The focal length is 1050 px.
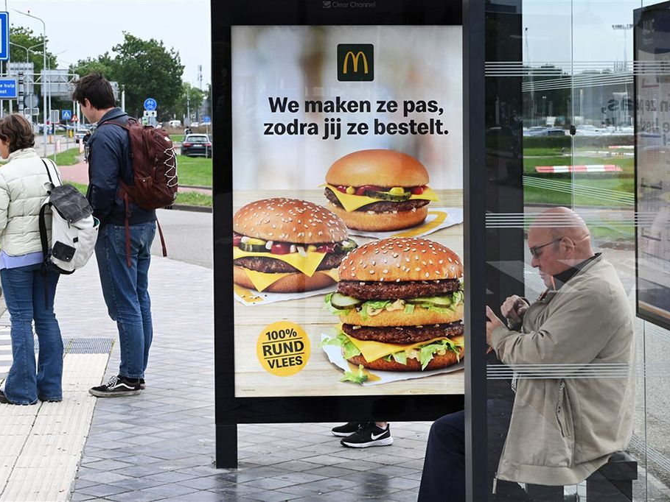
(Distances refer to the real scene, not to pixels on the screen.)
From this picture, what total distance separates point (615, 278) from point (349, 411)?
2.22m

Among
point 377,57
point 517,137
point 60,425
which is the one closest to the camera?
point 517,137

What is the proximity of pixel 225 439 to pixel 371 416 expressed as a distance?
2.62 ft

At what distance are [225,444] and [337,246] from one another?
1.22 m

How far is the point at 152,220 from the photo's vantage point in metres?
6.95

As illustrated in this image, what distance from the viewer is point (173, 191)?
6.76 meters

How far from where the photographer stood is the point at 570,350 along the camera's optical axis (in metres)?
3.22

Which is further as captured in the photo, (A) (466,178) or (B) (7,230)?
(B) (7,230)

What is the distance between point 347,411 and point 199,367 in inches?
124

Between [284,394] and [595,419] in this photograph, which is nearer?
[595,419]

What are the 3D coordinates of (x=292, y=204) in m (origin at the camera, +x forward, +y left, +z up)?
(5.08, 0.20, 0.22)

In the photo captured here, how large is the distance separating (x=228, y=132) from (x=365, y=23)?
0.84 m

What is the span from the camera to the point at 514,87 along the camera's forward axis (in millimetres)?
3165

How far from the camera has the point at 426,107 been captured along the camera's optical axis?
512 centimetres

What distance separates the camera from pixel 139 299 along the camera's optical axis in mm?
7180

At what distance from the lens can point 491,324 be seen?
322cm

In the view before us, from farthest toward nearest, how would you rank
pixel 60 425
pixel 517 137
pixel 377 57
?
pixel 60 425 → pixel 377 57 → pixel 517 137

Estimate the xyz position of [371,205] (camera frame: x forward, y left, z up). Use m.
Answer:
(5.13, -0.18, 0.22)

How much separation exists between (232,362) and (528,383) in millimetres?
2190

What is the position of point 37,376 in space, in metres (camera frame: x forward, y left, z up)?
(6.95, 1.98, -0.84)

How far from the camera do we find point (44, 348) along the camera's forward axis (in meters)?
6.84

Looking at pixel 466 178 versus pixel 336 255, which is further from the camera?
pixel 336 255

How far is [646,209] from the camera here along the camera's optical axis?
325 centimetres
